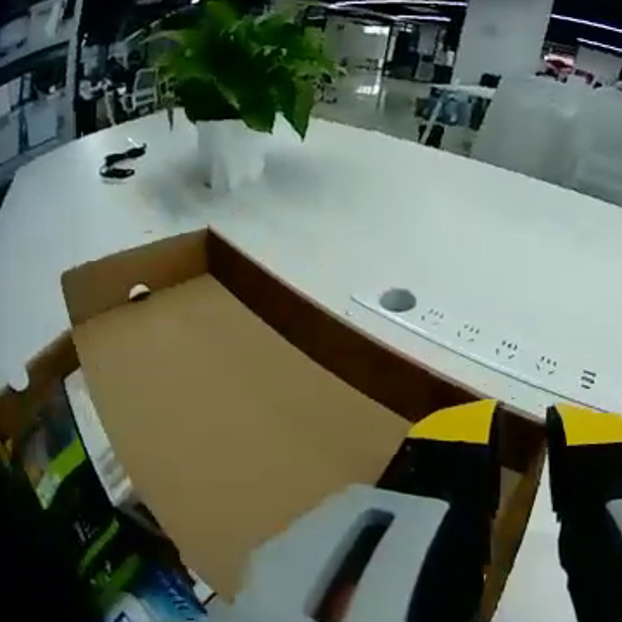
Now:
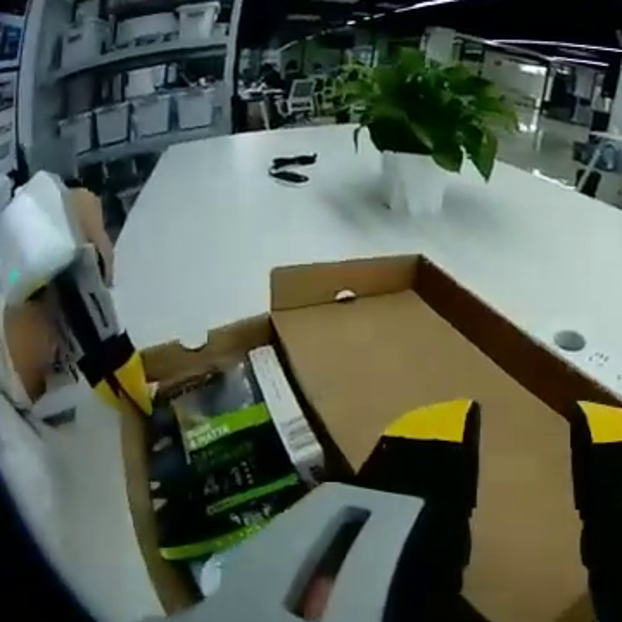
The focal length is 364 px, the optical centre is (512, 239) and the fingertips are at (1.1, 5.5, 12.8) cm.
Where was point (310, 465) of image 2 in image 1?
[133, 504]
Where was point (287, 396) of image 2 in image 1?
[96, 426]
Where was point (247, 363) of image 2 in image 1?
[65, 394]
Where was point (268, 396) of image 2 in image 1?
[82, 430]
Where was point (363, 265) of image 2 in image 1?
[151, 251]
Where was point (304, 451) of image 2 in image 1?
[120, 489]
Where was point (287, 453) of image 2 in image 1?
[107, 495]
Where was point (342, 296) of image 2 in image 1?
[136, 293]
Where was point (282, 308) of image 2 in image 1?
[79, 319]
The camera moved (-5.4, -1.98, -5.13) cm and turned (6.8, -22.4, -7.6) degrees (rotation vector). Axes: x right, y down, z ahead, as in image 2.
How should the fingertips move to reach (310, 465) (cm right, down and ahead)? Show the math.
In image 1: (133, 504)
Lens distortion: too large to triangulate
Depth by eye ≈ 17.3 cm
Right of the camera ≈ -13.0 cm
Down from the camera ≈ 14.5 cm
Offset = (right, down, depth) - fingertips = (-13.0, 14.5, 17.3) - (1.1, 5.5, 12.8) = (-14.1, 9.0, 4.5) cm
Between the fingers? no
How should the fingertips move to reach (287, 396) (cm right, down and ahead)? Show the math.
In image 1: (96, 426)
Lens distortion: too large to triangulate
Depth by eye ≈ 20.6 cm
Right of the camera ≈ -16.1 cm
Down from the camera ≈ 11.2 cm
Offset = (right, down, depth) - fingertips = (-16.1, 11.2, 20.6) - (1.1, 5.5, 12.8) = (-17.2, 5.7, 7.8) cm
Between the fingers? no
